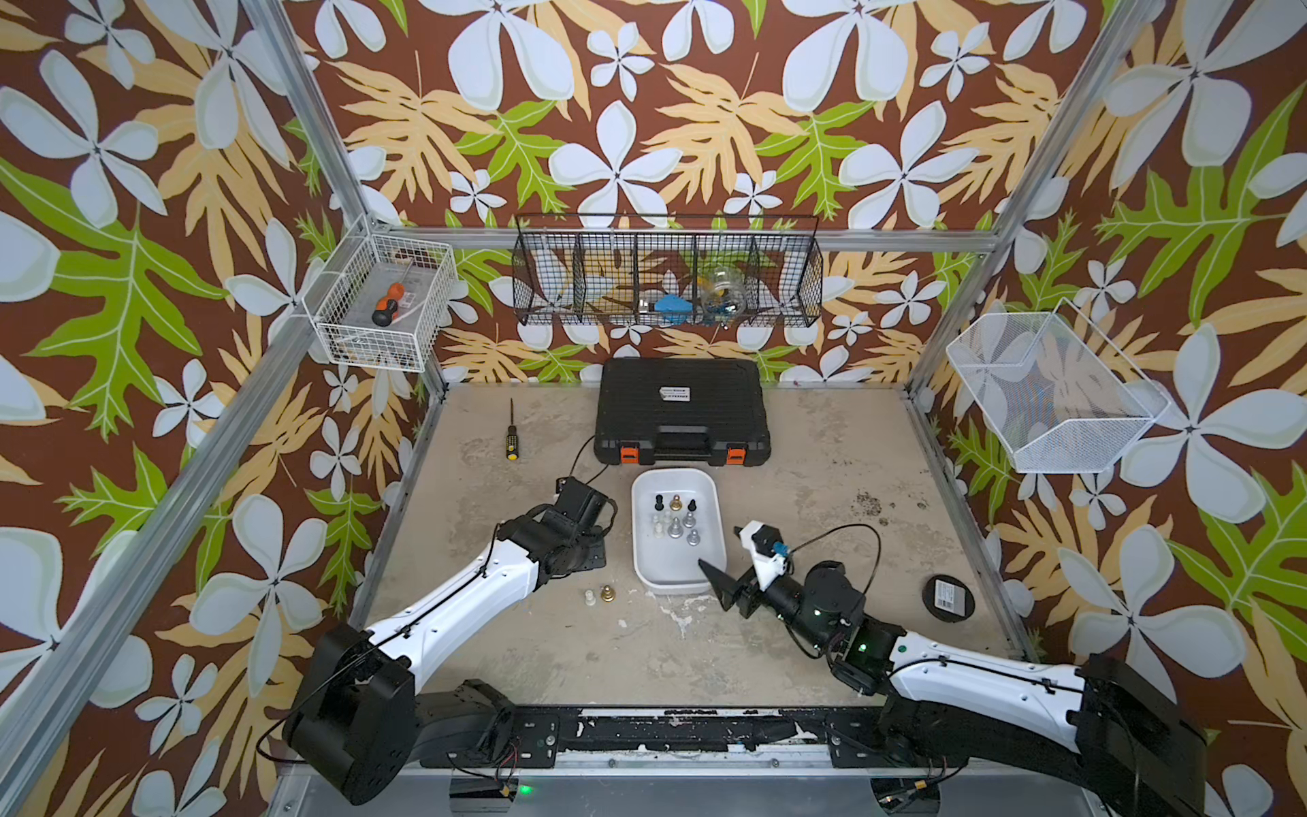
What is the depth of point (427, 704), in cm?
53.9
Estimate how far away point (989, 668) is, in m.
0.518
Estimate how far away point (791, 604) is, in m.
0.670
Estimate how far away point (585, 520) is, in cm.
67.6
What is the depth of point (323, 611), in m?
0.836
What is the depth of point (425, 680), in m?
0.454
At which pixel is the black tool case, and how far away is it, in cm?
(673, 409), 110.7 cm
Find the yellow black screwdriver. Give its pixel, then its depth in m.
(512, 435), 1.112 m
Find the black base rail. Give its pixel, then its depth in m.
(698, 737), 0.765 m
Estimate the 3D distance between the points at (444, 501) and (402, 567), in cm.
15.3
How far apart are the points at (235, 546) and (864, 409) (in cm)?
122.9
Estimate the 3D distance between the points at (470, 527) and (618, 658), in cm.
39.1
